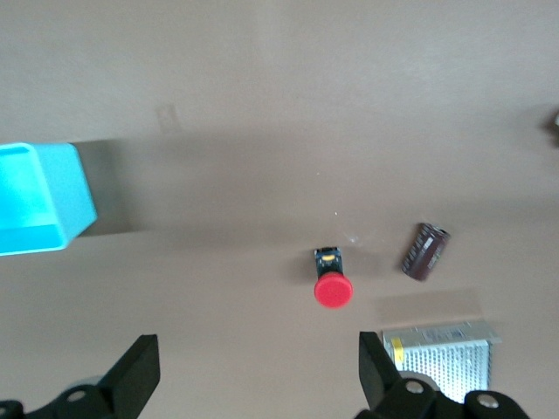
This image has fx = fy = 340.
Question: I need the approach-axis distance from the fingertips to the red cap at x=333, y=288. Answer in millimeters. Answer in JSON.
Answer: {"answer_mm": 173}

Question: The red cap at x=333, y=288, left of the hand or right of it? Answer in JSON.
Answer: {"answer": "right"}

